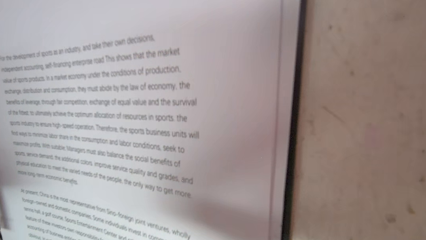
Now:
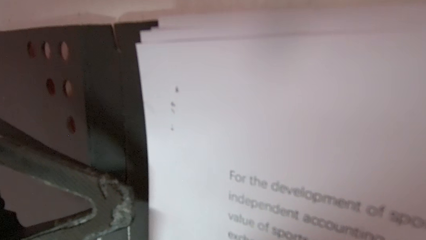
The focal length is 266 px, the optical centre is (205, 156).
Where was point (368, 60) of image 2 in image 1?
out of view
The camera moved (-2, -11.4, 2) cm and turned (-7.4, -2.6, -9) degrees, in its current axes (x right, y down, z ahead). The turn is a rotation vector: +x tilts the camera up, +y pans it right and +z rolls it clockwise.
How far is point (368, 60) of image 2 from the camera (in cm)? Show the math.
Same point in image 1: out of view, so can't triangulate
Depth ≈ 5.8 cm
